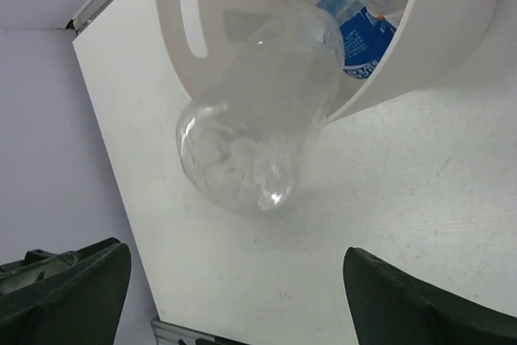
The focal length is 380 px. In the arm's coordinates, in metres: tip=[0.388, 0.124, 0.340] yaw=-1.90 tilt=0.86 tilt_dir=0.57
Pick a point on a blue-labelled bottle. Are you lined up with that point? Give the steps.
Blue-labelled bottle: at (359, 36)
Going straight down, the gripper lands at: (460, 134)
Gap right in the image: about -0.079 m
Gap up in the image: about 0.090 m
Image right, in the arm's axes = (cos(yaw), sin(yaw)) = (cos(-1.90), sin(-1.90)) = (-0.323, -0.946)
Image up, in the arm's axes = (-sin(yaw), cos(yaw)) = (0.946, -0.323)
Move = gap right * image right + gap up * image up = -0.079 * (-0.323, -0.946) + 0.090 * (0.946, -0.323) = (0.111, 0.046) m
Goal = tip + move = (0.388, 0.124) + (0.111, 0.046) = (0.499, 0.170) m
Distance to move = sqrt(0.111^2 + 0.046^2) = 0.120 m
Lined up (within 0.02 m)? 0.120 >= 0.02, so no
